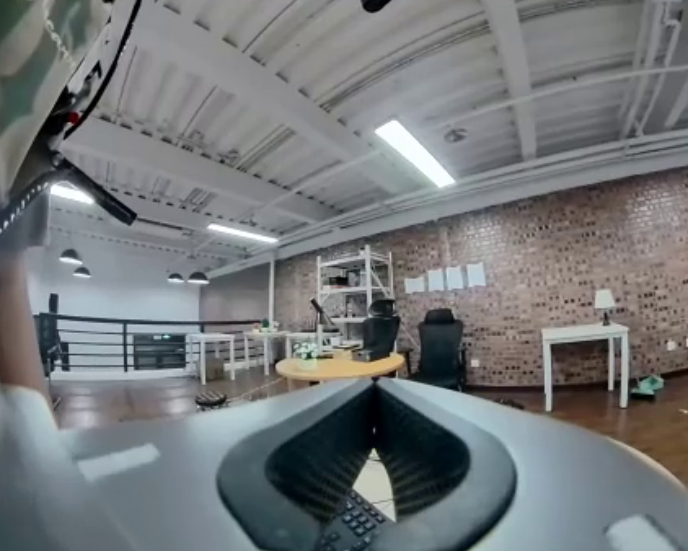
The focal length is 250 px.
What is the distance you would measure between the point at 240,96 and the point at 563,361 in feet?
12.945

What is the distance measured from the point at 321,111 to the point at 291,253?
343.1 centimetres

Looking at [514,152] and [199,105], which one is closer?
[199,105]

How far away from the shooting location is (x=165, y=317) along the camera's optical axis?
4973 millimetres

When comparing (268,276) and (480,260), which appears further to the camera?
(268,276)

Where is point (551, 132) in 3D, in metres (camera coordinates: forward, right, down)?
(1.833, 2.238, -1.554)

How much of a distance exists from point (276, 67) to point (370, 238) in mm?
2799

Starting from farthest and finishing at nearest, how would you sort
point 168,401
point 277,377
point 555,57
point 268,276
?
1. point 268,276
2. point 277,377
3. point 168,401
4. point 555,57

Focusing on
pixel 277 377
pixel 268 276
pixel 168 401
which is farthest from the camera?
pixel 268 276

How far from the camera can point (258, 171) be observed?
3068 mm

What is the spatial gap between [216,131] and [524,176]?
3.406 meters

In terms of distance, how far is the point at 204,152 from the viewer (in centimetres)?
255.3

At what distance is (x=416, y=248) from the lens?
11.061 ft

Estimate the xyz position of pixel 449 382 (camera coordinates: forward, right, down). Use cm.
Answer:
(199.4, 92.1, 98.2)

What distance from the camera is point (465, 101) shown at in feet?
5.789

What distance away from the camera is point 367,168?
99.70 inches

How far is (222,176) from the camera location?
2.817 m

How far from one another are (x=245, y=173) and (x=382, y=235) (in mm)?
2197

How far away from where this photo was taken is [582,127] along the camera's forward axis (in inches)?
63.79

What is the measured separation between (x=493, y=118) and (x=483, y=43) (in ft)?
2.961

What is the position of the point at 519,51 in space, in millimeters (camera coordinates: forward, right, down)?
(929, 1060, -1416)

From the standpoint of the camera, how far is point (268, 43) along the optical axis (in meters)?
1.304
